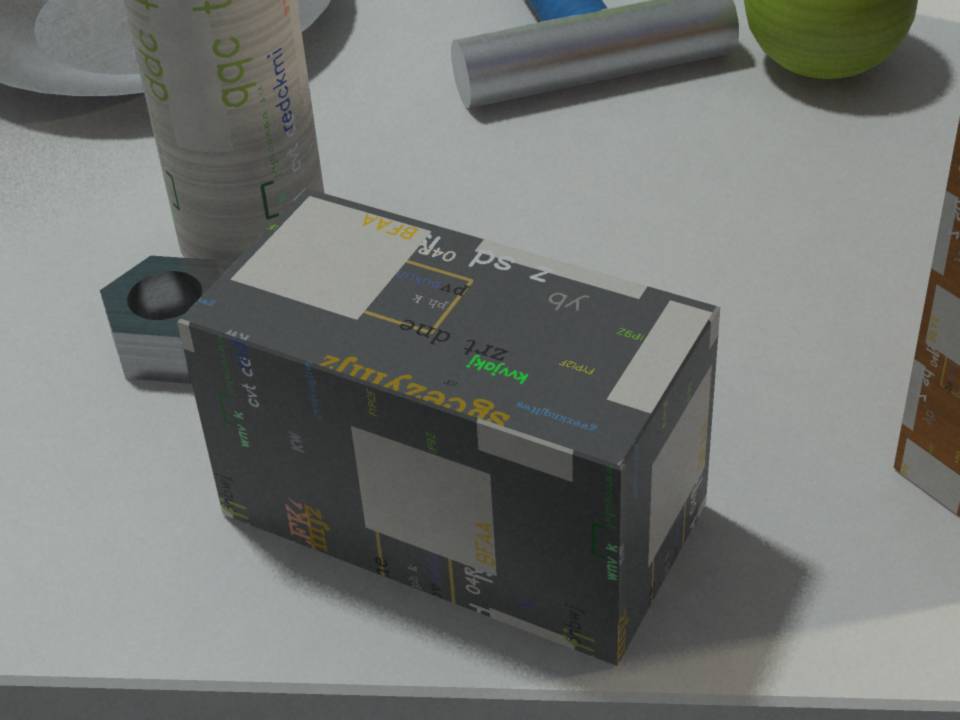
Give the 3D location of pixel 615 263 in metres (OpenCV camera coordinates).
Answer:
(0.047, -0.033, 0.547)

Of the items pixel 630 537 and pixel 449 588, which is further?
pixel 449 588

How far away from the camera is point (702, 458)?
0.443 meters

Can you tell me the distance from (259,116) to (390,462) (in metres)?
0.144

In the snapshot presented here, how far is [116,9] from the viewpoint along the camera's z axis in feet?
2.232

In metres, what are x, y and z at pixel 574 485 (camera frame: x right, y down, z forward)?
(0.023, 0.030, 0.383)

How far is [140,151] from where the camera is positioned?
609mm

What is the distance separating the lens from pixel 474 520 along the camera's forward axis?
411 mm

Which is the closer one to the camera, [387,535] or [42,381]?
[387,535]

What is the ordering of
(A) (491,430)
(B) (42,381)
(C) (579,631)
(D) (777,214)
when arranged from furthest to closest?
1. (D) (777,214)
2. (B) (42,381)
3. (C) (579,631)
4. (A) (491,430)

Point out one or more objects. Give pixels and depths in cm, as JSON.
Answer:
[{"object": "box", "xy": [458, 415], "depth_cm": 38.7}]

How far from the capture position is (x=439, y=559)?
0.431 m

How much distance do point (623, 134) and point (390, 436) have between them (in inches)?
9.29

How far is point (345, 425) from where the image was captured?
0.412 m

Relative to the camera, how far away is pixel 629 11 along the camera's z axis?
61.7 cm

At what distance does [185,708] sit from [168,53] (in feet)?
0.642

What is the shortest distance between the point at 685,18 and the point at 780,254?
12.2 cm

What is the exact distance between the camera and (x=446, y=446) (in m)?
0.397
